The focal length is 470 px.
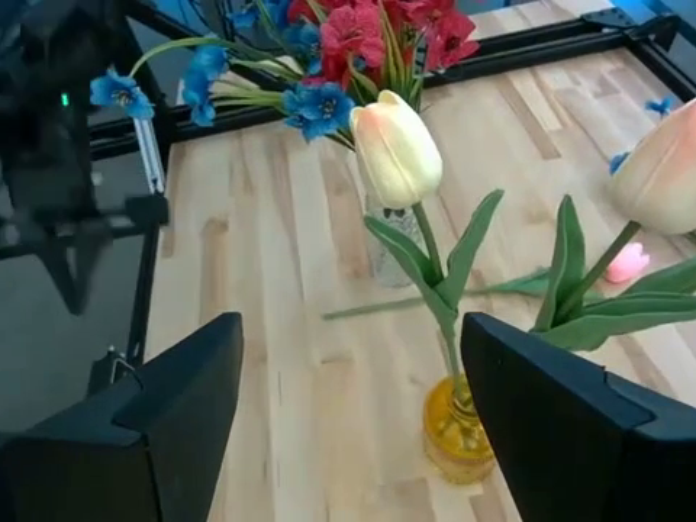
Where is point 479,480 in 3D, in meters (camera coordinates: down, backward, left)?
(0.184, -0.403, -0.109)

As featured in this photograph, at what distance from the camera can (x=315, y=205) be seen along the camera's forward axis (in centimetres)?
61.5

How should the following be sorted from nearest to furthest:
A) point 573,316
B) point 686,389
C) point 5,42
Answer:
point 573,316
point 5,42
point 686,389

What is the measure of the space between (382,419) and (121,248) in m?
0.41

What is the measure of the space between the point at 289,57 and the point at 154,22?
365 mm

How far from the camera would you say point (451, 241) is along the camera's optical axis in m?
0.56

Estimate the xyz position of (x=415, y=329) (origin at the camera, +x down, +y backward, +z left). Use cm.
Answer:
(7.1, -49.4, -6.9)

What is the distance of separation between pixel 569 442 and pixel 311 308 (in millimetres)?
458

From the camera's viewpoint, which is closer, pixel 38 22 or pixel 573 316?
pixel 573 316

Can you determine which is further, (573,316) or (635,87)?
(635,87)

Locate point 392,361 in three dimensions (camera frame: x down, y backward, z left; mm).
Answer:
(100, -476, -43)

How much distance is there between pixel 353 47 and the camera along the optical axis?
0.801 feet

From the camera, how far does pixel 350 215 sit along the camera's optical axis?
59.7 cm

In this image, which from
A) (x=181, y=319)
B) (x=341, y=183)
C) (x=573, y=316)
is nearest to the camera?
(x=573, y=316)

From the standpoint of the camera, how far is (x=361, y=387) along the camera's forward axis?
0.46 metres

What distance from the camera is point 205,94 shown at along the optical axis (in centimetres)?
34.0

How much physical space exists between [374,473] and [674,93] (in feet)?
2.08

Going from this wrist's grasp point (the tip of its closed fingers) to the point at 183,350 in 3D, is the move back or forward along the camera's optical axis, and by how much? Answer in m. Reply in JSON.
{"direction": "back", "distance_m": 0.027}

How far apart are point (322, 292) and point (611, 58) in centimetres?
57.0

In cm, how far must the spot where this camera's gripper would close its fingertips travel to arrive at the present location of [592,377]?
4.9

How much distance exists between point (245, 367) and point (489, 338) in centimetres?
42.9

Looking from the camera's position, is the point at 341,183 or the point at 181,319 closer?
the point at 181,319

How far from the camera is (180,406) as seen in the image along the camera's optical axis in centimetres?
6.8

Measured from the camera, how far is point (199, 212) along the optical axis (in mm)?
634

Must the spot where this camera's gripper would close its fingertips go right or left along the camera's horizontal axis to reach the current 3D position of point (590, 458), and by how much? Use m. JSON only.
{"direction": "right", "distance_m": 0.030}

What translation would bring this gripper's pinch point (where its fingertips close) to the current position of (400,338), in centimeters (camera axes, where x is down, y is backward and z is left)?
(6.2, -38.0, -5.0)

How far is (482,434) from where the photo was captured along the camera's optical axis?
1.086ft
